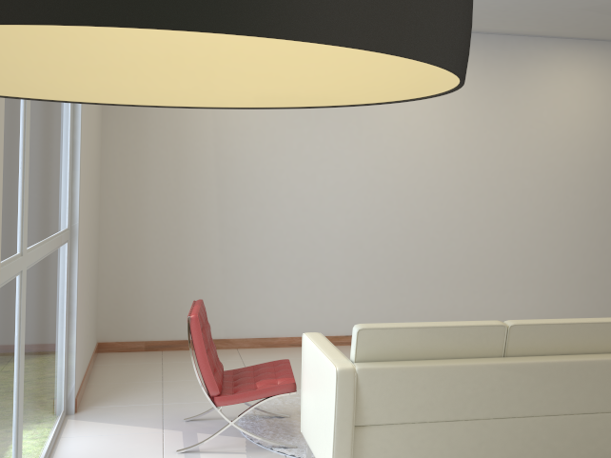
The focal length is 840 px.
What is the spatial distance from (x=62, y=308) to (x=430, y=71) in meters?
5.11

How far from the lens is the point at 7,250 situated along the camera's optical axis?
3551 mm

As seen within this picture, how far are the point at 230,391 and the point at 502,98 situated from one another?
477 cm

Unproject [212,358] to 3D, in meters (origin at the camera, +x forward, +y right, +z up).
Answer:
(5.26, -0.56, -0.78)

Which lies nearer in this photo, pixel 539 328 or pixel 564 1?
pixel 539 328

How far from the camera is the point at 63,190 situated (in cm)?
552

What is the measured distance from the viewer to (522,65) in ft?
28.2

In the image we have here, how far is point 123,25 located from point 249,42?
0.58 meters

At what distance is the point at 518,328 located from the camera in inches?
166

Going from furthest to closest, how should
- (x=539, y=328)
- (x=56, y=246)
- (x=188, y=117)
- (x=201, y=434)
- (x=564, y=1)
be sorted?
1. (x=188, y=117)
2. (x=564, y=1)
3. (x=201, y=434)
4. (x=56, y=246)
5. (x=539, y=328)

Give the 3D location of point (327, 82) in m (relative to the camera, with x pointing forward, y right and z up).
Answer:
(1.04, 0.03, 0.18)

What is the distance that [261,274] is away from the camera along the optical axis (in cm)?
827

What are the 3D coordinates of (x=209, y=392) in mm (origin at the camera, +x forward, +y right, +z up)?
(5146, -563, -967)

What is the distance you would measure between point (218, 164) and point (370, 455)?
4487 millimetres

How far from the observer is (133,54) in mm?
1082

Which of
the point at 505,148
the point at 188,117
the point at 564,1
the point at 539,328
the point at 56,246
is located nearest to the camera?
the point at 539,328

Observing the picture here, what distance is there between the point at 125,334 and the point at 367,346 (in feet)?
14.6

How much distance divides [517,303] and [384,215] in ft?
5.58

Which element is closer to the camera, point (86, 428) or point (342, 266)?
point (86, 428)

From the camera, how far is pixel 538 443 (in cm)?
431

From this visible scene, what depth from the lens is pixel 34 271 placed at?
14.3 ft

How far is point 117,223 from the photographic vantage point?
8023 mm

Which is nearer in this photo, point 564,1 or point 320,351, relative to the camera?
point 320,351
